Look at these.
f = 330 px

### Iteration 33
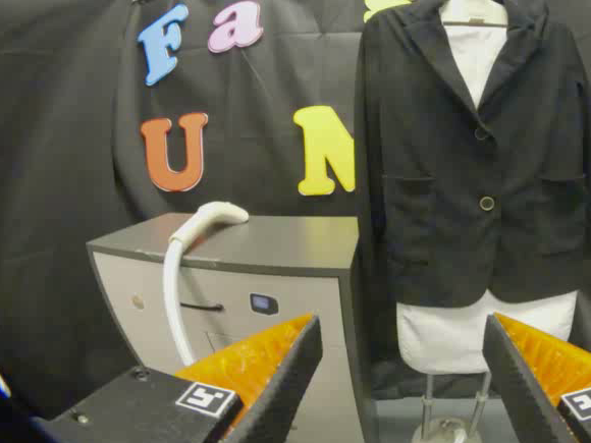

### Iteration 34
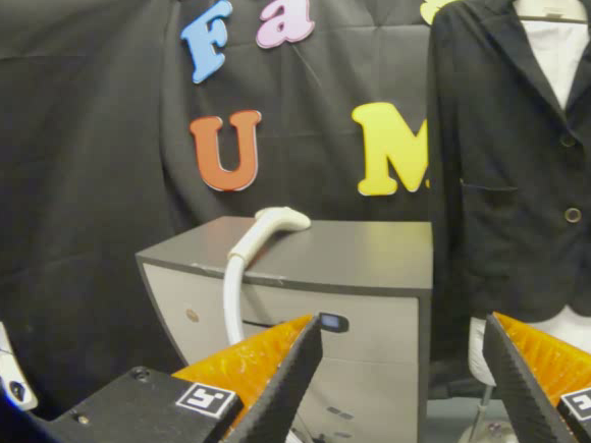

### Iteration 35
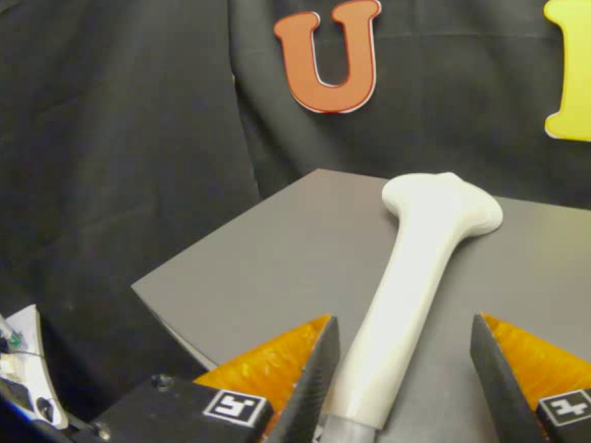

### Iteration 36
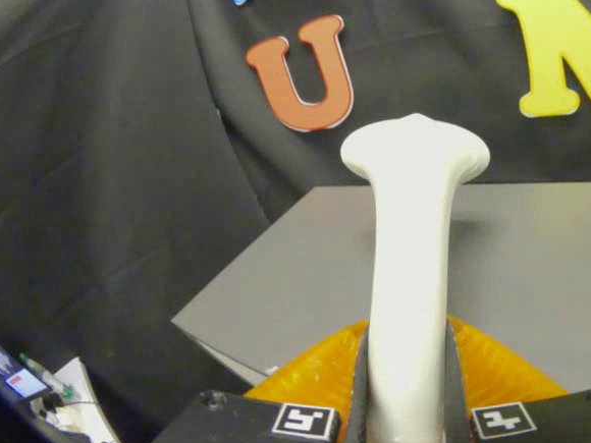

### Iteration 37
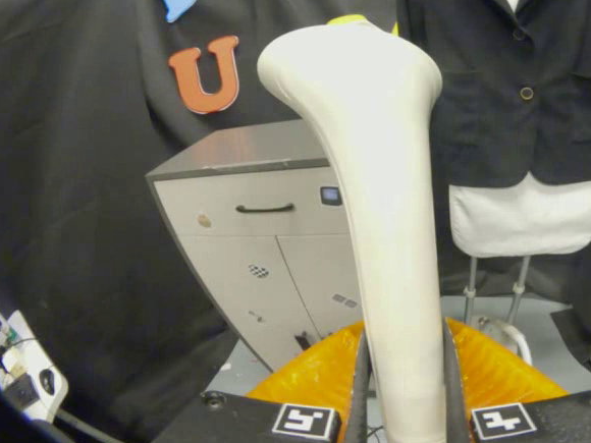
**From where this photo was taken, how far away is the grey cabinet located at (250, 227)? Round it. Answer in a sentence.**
I'd estimate 64 centimeters.

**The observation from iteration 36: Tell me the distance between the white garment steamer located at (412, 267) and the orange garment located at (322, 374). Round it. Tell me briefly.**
Around 6 centimeters, point to point.

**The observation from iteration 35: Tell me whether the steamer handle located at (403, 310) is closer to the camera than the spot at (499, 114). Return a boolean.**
true

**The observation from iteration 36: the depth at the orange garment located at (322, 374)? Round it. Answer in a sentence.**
I'd estimate 10 centimeters.

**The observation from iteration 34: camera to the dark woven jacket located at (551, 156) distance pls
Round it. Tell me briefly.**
35 centimeters or so.

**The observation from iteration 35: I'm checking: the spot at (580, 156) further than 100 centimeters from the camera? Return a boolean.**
false

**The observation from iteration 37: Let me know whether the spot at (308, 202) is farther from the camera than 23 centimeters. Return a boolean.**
true

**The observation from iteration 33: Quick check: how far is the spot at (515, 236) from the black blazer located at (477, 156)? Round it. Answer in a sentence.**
They're about 16 centimeters apart.

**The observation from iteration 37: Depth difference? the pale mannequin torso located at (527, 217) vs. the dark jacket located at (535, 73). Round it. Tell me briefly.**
Roughly 11 centimeters.

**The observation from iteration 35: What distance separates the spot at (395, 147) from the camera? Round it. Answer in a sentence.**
I'd say 67 centimeters.

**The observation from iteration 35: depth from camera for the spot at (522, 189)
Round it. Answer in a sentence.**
It's 54 centimeters away.

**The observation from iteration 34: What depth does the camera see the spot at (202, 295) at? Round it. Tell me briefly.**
54 centimeters from the camera.

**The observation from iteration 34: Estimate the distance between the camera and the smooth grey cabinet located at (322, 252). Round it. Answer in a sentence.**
Its depth is about 54 centimeters.

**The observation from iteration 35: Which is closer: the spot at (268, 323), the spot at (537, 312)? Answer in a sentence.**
Pretty sure it's the spot at (537, 312).

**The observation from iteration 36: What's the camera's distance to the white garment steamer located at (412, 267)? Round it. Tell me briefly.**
13 centimeters.

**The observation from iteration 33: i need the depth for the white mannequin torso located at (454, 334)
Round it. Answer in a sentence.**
The depth is 47 centimeters.

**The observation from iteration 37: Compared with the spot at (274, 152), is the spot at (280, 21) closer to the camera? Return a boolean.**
false

